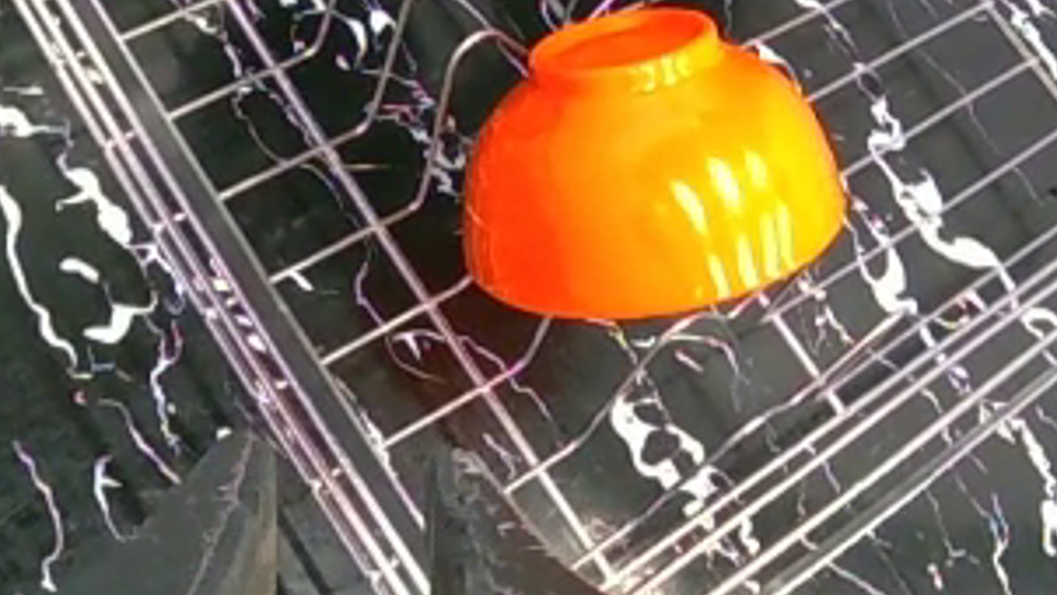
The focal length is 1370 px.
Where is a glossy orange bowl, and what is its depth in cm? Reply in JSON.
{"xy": [659, 176], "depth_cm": 36.0}
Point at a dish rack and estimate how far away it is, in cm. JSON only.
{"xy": [1055, 152], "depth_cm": 57.4}
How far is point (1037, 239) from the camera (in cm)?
54.9
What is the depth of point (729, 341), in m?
0.48
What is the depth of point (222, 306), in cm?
41.6
